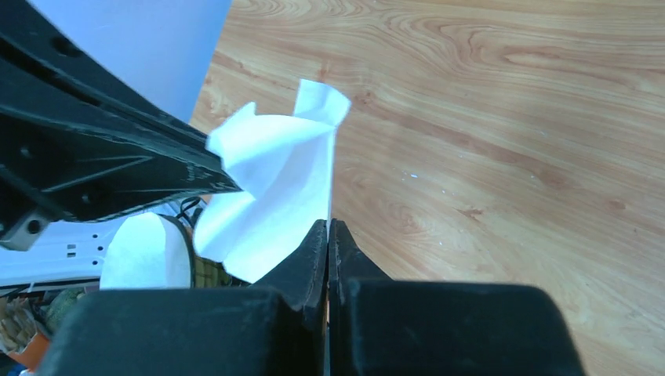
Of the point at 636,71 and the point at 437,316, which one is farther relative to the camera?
the point at 636,71

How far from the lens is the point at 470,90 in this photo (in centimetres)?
34.8

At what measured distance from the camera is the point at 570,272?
27.7 centimetres

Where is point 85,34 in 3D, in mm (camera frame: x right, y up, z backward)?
(-415, 259, -569)

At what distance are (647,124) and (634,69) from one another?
1.83 inches

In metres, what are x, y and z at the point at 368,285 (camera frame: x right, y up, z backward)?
(0.004, -0.010, -0.035)

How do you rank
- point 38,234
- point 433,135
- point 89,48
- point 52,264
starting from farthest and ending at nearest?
point 89,48
point 52,264
point 433,135
point 38,234

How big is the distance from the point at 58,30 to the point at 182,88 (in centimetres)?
63.5

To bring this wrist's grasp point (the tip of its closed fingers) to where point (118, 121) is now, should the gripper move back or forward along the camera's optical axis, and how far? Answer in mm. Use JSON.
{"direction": "back", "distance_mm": 27}

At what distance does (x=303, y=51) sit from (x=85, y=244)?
0.403m

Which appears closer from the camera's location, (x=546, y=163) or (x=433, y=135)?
(x=546, y=163)

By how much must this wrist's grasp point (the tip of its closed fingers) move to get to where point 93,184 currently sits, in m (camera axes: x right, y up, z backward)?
(-0.100, 0.019, 0.000)

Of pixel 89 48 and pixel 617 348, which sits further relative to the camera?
pixel 89 48

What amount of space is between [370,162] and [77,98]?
1.070ft

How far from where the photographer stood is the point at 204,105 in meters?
0.681

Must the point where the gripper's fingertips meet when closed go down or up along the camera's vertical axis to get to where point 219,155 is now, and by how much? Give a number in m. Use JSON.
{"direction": "up", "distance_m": 0.031}

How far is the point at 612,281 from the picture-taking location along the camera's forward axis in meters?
0.261

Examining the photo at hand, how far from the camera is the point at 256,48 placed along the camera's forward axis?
1.946 feet

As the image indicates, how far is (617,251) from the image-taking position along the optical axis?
26.1 cm

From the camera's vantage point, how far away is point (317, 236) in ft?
0.384

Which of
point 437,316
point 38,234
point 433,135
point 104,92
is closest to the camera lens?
point 437,316

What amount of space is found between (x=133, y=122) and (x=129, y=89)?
0.015 m

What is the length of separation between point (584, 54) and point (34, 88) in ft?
1.235

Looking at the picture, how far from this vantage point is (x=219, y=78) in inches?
25.95

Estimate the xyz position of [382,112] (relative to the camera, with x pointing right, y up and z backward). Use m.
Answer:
(0.065, 0.090, -0.412)

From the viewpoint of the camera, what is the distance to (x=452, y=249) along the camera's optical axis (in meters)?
0.340

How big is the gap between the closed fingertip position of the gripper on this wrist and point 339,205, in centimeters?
28.7
